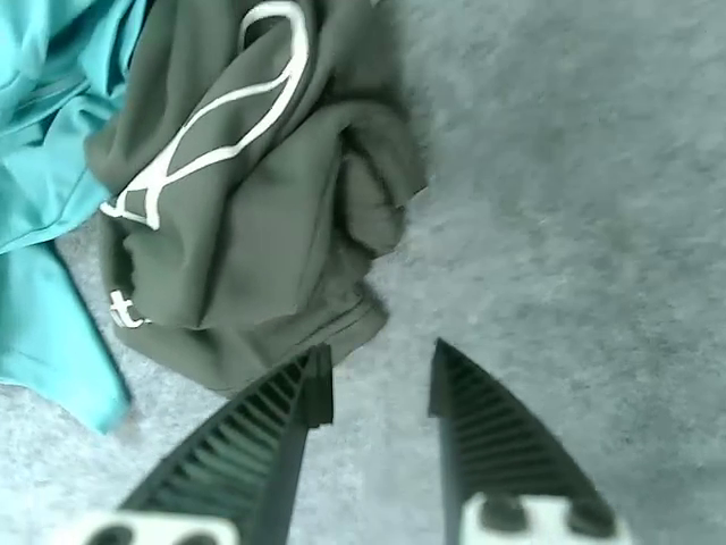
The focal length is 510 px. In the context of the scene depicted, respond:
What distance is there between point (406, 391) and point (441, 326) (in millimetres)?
33

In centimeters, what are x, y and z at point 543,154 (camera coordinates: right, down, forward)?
(7.4, -4.4, 20.2)

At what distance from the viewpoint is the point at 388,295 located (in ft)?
0.72

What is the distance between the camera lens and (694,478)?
0.23 meters

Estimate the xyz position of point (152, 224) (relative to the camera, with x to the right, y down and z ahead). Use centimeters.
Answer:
(-6.4, -1.4, 16.3)

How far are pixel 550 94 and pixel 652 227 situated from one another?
6.9cm

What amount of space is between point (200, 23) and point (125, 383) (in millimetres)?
148

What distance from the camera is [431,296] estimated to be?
0.720 ft

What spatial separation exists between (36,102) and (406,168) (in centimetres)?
13.3

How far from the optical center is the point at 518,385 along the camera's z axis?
229 millimetres

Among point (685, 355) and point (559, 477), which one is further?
point (685, 355)

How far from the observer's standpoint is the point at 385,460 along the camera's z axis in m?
0.23

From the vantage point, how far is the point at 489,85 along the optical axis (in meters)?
0.20

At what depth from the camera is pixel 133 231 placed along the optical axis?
0.563ft

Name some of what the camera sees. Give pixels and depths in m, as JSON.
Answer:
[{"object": "teal shirt", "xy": [45, 170], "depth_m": 0.194}, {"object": "crumpled dark olive shirt", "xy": [251, 193], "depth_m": 0.161}]

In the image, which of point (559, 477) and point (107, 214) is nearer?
point (559, 477)

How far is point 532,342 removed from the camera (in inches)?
8.82

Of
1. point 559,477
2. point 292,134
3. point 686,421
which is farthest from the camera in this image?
point 686,421
